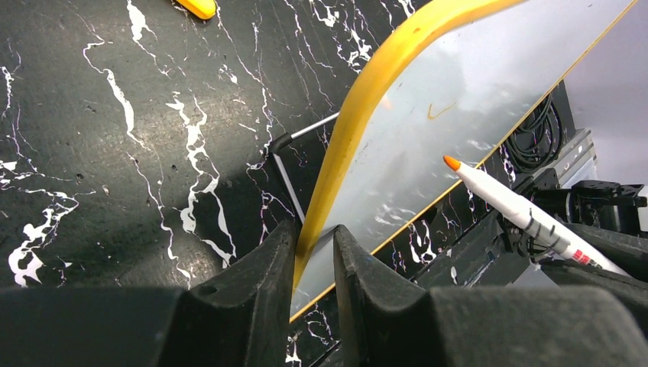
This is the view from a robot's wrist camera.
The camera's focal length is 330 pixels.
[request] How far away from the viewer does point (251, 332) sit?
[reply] 6cm.
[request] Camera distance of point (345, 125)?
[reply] 9cm.
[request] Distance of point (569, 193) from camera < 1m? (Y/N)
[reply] Y.
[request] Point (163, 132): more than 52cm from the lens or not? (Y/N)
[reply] N.
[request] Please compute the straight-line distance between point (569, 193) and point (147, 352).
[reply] 62cm.
